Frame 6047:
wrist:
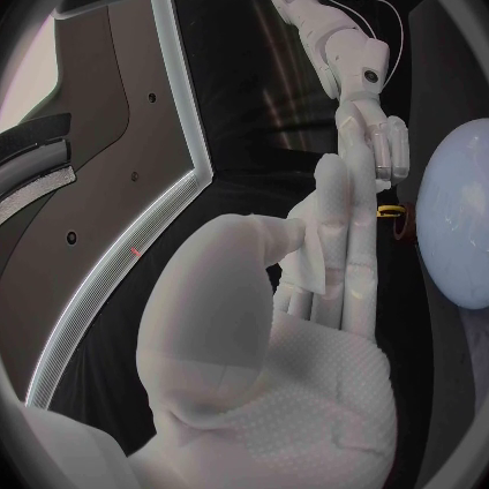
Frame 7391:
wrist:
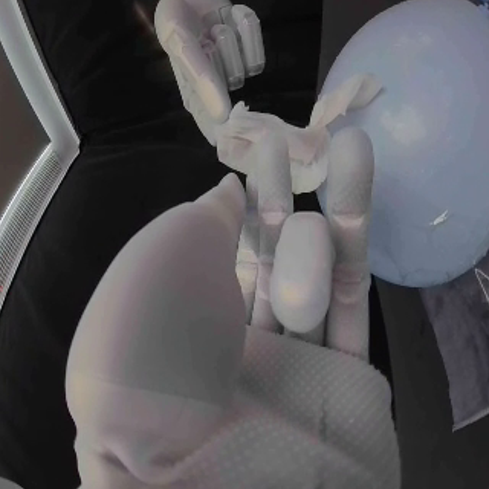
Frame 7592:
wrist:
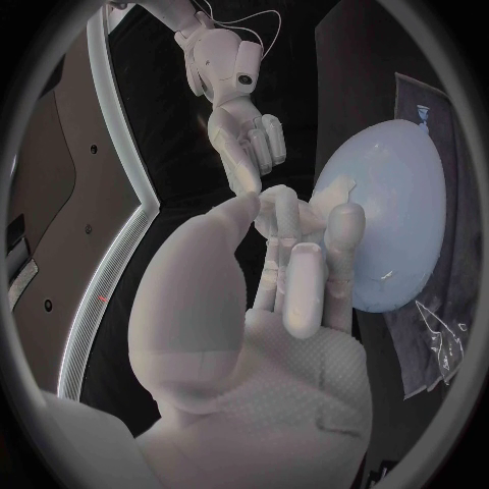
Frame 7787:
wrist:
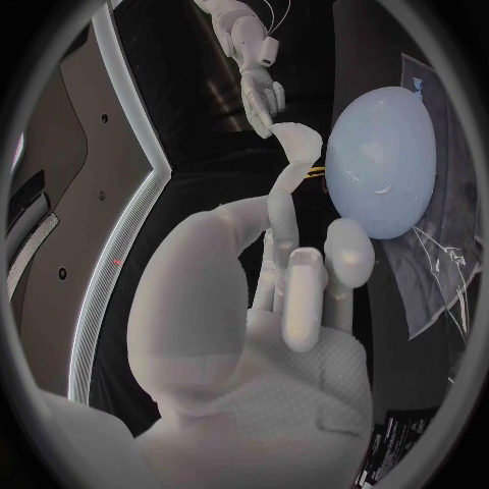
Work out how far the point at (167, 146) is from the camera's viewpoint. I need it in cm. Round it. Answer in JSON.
{"value_cm": 125}
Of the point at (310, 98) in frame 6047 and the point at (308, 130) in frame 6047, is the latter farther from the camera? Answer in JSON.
{"value": true}
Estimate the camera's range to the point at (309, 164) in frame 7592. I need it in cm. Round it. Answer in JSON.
{"value_cm": 90}
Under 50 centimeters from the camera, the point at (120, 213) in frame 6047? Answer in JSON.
{"value": false}
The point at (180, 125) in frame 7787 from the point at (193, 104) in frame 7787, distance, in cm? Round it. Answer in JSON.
{"value_cm": 26}
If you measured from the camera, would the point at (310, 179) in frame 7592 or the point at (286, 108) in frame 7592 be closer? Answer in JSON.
{"value": "point at (286, 108) in frame 7592"}
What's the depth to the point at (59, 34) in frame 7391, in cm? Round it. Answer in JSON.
{"value_cm": 64}
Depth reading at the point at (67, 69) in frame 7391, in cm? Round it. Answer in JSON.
{"value_cm": 81}
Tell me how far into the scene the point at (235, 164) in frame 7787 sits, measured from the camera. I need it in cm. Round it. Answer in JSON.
{"value_cm": 115}
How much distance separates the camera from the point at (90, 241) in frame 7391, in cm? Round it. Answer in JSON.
{"value_cm": 80}
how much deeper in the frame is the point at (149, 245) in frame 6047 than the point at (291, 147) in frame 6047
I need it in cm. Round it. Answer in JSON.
{"value_cm": 17}
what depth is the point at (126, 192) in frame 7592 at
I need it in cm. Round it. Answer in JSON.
{"value_cm": 102}
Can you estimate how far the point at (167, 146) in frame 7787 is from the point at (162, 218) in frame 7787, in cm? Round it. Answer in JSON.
{"value_cm": 72}
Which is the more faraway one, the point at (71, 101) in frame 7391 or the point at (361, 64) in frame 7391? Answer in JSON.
{"value": "point at (71, 101) in frame 7391"}
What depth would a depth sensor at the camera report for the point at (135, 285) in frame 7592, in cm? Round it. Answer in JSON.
{"value_cm": 88}
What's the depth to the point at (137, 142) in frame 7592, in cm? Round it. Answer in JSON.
{"value_cm": 104}
